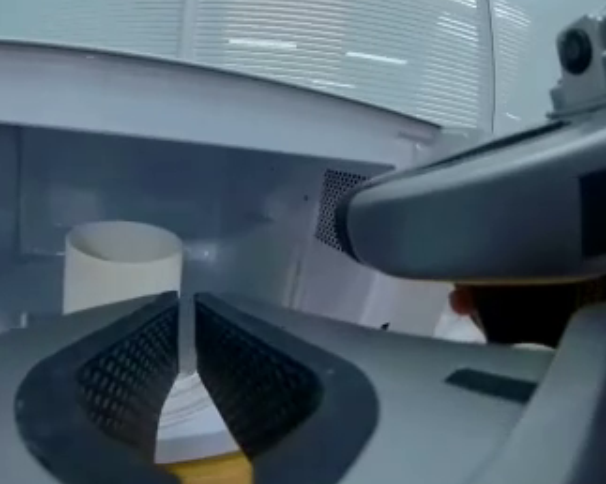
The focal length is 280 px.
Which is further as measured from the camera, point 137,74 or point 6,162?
point 6,162

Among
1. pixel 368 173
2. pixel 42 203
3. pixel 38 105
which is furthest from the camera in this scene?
pixel 42 203

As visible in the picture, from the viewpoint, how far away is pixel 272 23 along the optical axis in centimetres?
73.9

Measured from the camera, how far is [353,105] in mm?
143

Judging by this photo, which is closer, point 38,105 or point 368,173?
point 38,105

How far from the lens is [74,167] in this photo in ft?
0.88

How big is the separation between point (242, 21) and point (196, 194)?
71.2 cm

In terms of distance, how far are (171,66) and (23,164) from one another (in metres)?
0.32

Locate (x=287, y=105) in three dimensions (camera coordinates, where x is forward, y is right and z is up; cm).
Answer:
(11.9, -0.4, 5.9)

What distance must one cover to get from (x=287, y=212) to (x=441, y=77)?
0.99 m

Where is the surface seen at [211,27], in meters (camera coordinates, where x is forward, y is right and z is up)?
(0.696, -0.248, 0.676)

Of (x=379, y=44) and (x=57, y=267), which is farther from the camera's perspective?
(x=379, y=44)

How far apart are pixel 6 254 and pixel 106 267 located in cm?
24.3

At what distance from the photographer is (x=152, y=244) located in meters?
0.20

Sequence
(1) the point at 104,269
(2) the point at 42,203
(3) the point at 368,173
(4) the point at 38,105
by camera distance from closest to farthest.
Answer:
1. (4) the point at 38,105
2. (1) the point at 104,269
3. (3) the point at 368,173
4. (2) the point at 42,203

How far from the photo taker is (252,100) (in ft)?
0.35

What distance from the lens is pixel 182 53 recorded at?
0.70 meters

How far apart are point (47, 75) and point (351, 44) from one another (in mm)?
993

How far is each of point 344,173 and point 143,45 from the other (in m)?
0.90

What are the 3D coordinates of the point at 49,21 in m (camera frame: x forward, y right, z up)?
(0.526, -0.879, 0.775)

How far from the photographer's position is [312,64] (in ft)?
2.67

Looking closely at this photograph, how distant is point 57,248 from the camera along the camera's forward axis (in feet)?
0.96

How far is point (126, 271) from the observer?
5.77 inches
